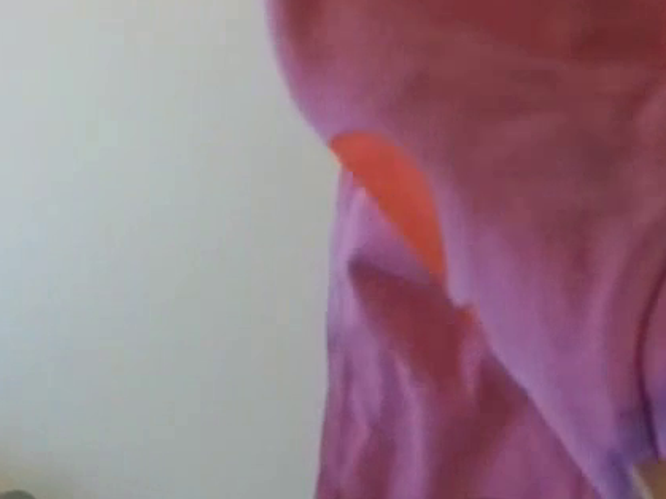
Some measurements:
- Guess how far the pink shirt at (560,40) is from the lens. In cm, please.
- 19.6cm
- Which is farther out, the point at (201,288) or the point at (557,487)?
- the point at (201,288)
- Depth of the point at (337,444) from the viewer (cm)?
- 34.5cm
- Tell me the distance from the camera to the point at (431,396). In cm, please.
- 31.5cm
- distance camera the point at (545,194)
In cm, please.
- 17.6cm
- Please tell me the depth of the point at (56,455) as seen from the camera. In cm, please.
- 42.7cm
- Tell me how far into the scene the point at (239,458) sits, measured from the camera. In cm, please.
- 37.9cm
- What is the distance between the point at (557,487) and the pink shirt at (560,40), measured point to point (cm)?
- 14.5cm
